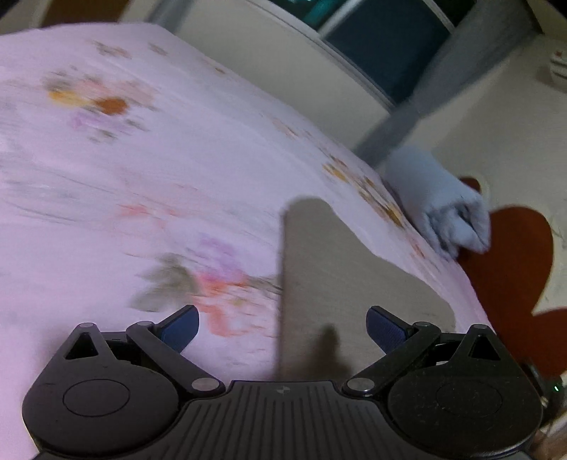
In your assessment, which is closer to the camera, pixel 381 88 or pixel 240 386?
pixel 240 386

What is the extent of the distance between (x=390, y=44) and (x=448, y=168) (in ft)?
3.239

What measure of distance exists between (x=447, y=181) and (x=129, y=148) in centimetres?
111.7

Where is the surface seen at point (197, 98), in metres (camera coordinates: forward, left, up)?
(0.457, 0.176, 0.299)

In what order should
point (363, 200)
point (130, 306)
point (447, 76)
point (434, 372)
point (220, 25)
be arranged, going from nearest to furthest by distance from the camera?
point (434, 372) < point (130, 306) < point (363, 200) < point (220, 25) < point (447, 76)

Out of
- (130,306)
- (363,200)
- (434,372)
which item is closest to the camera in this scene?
(434,372)

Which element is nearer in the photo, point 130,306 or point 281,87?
point 130,306

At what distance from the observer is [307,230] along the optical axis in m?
0.339

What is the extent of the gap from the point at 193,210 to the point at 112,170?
0.088m

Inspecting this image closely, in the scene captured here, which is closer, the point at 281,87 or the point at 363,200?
the point at 363,200

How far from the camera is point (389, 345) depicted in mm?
109

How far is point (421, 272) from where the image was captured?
0.630 m

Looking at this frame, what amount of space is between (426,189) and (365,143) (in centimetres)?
92.2

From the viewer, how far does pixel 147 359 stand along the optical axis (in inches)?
2.76

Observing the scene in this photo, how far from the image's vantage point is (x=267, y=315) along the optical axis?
201 millimetres

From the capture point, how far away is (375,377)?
6.4 centimetres

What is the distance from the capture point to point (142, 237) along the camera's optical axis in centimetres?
17.3

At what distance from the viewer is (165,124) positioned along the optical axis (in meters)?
0.317

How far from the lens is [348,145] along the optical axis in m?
1.797

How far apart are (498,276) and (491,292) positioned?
8.8 cm

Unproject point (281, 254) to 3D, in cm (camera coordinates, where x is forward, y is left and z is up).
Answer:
(27.1, 0.3, -1.0)

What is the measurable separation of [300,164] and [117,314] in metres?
0.478

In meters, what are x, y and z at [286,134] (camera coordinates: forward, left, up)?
(0.656, -0.006, 0.293)
